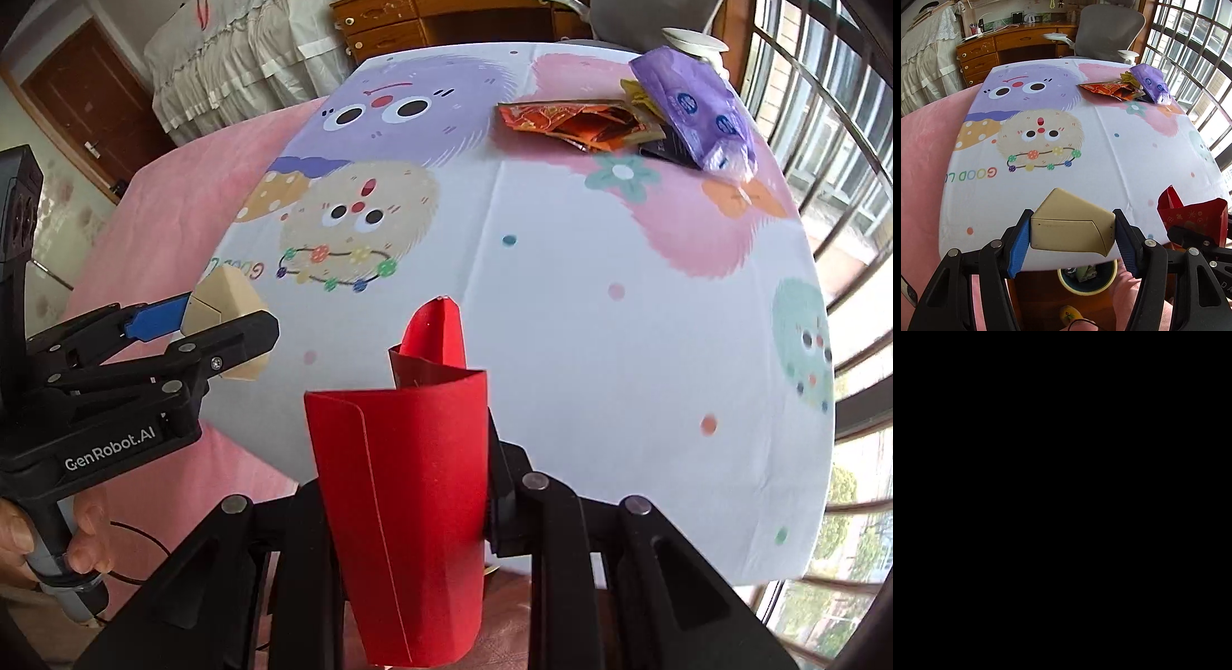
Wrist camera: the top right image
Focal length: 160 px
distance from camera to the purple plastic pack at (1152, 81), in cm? Looks like 37.5 cm.
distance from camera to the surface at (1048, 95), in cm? Looks like 37.0 cm.
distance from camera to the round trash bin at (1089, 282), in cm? Looks like 58.6 cm.
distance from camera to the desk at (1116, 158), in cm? Looks like 27.6 cm.
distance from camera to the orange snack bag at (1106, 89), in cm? Looks like 35.3 cm.
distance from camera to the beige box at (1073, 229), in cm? Looks like 9.9 cm.
